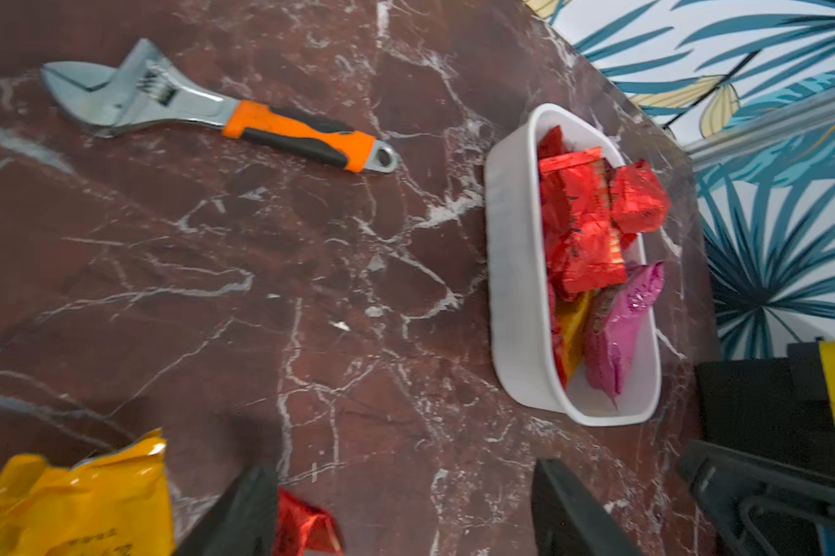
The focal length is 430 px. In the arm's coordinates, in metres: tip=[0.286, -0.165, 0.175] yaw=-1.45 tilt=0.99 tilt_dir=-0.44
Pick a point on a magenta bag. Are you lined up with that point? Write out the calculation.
Magenta bag: at (621, 305)
Where the gripper would land, going straight down: (200, 426)
Gap right in the picture ≈ 0.299 m
Gap up in the picture ≈ 0.078 m
Picture right, in the arm's axes = (cos(yaw), sin(yaw)) = (cos(-1.45), sin(-1.45)) = (0.121, -0.993)
Picture up, in the arm's axes = (-sin(yaw), cos(yaw)) = (0.993, 0.121)
Move = gap right × picture right + gap up × picture up = 0.299 × (0.121, -0.993) + 0.078 × (0.993, 0.121) = (0.114, -0.287) m
New position = tip + move = (0.286, -0.165) + (0.114, -0.287) = (0.400, -0.452) m
Length of the move = √(0.114² + (-0.287)²) = 0.309 m
Lined up (within 0.02 m)? 0.309 ≥ 0.02, so no
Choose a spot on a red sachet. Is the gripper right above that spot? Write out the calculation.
Red sachet: at (639, 197)
Where the gripper would land, going straight down: (200, 426)
Gap right in the picture ≈ 0.290 m
Gap up in the picture ≈ 0.156 m
Picture right, in the arm's axes = (cos(yaw), sin(yaw)) = (cos(-1.45), sin(-1.45)) = (0.121, -0.993)
Picture up, in the arm's axes = (-sin(yaw), cos(yaw)) = (0.993, 0.121)
Move = gap right × picture right + gap up × picture up = 0.290 × (0.121, -0.993) + 0.156 × (0.993, 0.121) = (0.190, -0.269) m
New position = tip + move = (0.286, -0.165) + (0.190, -0.269) = (0.476, -0.434) m
Length of the move = √(0.190² + (-0.269)²) = 0.329 m
Lined up (within 0.02 m)? 0.329 ≥ 0.02, so no
